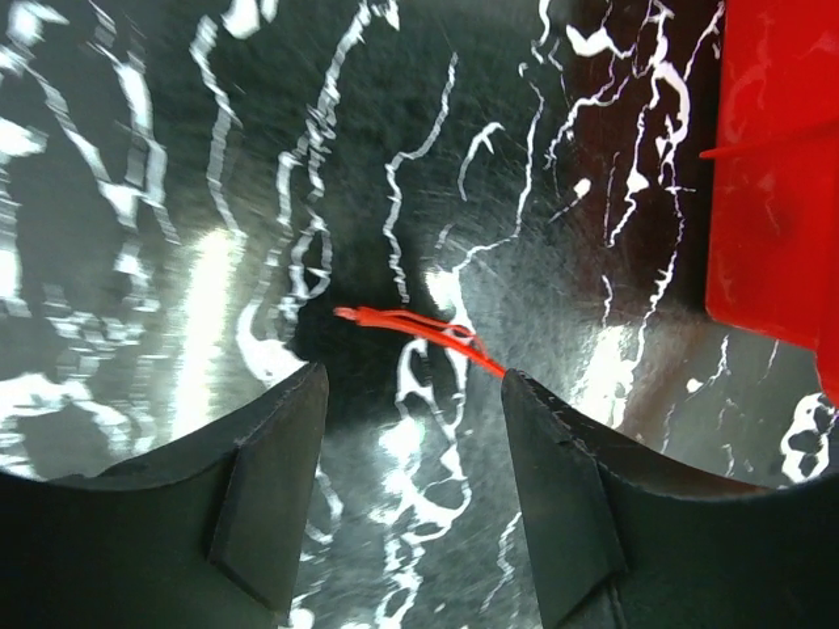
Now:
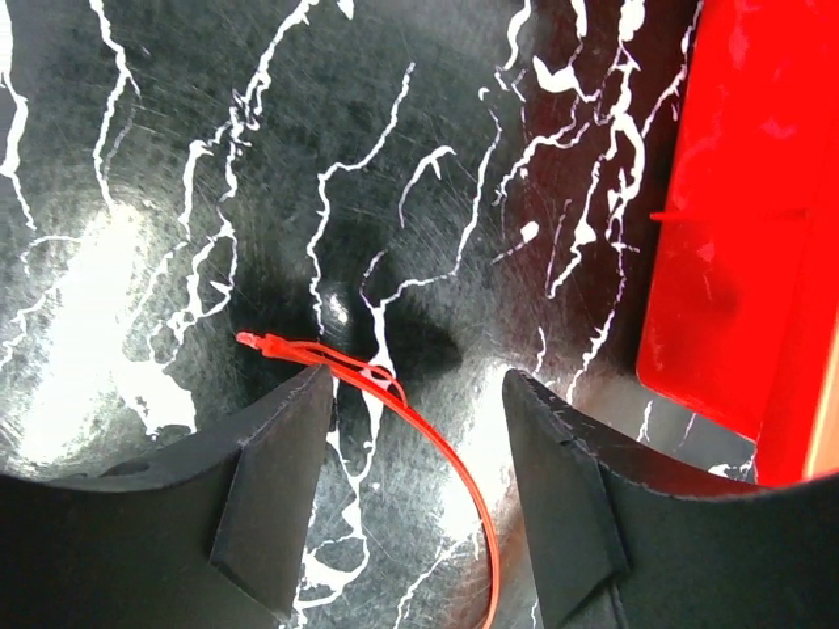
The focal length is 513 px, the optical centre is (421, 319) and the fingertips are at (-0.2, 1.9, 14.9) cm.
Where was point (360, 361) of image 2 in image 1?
[442, 322]
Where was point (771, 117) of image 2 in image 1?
[824, 33]
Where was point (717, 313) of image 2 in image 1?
[784, 240]
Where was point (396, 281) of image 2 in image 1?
[465, 248]
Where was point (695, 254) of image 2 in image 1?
[754, 185]
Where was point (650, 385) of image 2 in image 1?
[723, 319]
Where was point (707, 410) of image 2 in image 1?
[788, 336]
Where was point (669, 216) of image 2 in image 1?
[720, 152]
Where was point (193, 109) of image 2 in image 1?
[280, 129]
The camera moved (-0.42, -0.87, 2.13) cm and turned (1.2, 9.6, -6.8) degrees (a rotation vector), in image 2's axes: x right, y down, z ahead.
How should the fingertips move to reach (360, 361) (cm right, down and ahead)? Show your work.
Same point in image 1: (442, 322)
Lens distortion: small
With the camera's turn undone = (442, 322) rotated by (-1.2, -9.6, 6.8) degrees = (355, 330)
Disparity in y = 330 - 361 = -31 px
Pixels from centre = 330 - 319 = 11 px
Depth = (focal length * move down - pixels from centre * move ahead) / disparity = (513 * (-0.87) - 11 * 2.13) / (-31) = (-446.31 - 23.43) / (-31) = -469.74 / (-31) = 15.2 cm
Right of the camera = (x - centre x) * depth / focal length = (360 - 421) * 15.2 / 513 = -1.8 cm
Down from the camera = (y - centre y) * depth / focal length = (361 - 319) * 15.2 / 513 = 1.2 cm
Offset = (right, down, depth) - fingertips = (-1.8, 1.2, 15.2) - (-0.2, 1.9, 14.9) = (-1.6, -0.7, 0.3) cm
Between the fingers? maybe
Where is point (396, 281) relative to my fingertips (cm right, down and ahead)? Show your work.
Same point in image 1: (465, 248)
Lens distortion: small
With the camera's turn undone = (465, 248) rotated by (-1.2, -9.6, 6.8) degrees = (386, 260)
Disparity in y = 260 - 281 = -21 px
Pixels from centre = 260 - 319 = -59 px
Depth = (focal length * move down - pixels from centre * move ahead) / disparity = (513 * (-0.87) - (-59) * 2.13) / (-21) = (-446.31 - (-125.67)) / (-21) = -320.64 / (-21) = 15.3 cm
Right of the camera = (x - centre x) * depth / focal length = (396 - 421) * 15.3 / 513 = -0.7 cm
Down from the camera = (y - centre y) * depth / focal length = (281 - 319) * 15.3 / 513 = -1.1 cm
Offset = (right, down, depth) - fingertips = (-0.7, -1.1, 15.3) - (-0.2, 1.9, 14.9) = (-0.5, -3.0, 0.4) cm
Between the fingers? no
